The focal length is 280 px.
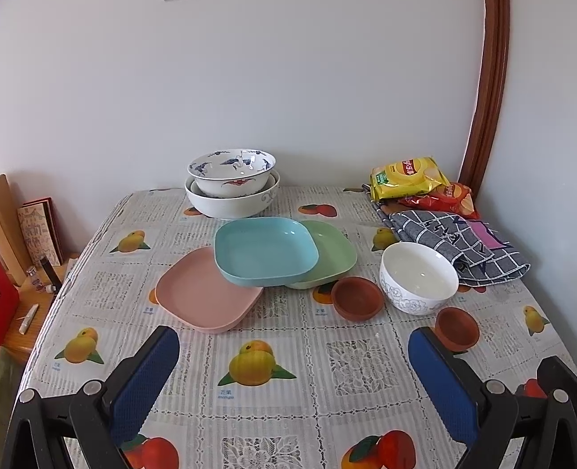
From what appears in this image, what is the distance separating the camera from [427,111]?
2.043 ft

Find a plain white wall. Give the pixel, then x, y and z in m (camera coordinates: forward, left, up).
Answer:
(299, 74), at (0.558, -0.023, 0.371)

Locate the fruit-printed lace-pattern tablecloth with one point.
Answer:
[263, 386]

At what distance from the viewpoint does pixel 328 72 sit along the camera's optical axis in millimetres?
561

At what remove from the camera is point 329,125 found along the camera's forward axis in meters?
0.63

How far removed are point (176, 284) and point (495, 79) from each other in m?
0.92

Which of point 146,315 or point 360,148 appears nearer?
point 146,315

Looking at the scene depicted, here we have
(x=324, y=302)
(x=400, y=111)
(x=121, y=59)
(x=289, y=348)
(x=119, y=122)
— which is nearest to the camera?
(x=289, y=348)

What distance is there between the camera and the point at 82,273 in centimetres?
39.3

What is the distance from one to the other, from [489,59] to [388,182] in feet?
1.69

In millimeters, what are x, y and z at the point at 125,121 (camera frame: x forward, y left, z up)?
(556, 405, 287)

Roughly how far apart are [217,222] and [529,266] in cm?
64.7

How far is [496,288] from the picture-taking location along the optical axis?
404 millimetres

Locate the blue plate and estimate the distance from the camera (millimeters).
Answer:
(265,250), 418 millimeters

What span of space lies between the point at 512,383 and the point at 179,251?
57.4cm

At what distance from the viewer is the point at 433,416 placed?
232 millimetres

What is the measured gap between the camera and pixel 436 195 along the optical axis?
578mm

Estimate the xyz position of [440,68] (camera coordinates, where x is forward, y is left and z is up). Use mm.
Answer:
(553, -400, 452)

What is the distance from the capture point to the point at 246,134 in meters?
0.62

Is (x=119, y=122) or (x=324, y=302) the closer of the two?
(x=324, y=302)
